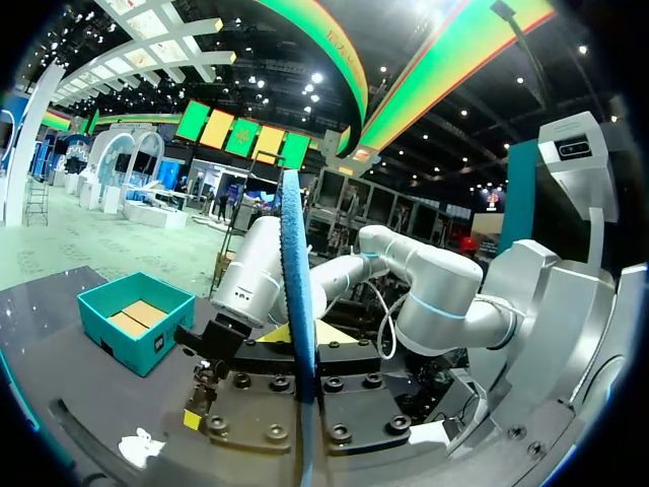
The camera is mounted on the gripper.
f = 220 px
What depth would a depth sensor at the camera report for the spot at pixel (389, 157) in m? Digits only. 6.72
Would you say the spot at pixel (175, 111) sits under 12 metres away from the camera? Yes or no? yes
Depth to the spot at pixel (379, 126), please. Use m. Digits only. 5.05
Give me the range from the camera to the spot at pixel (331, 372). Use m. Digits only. 0.07
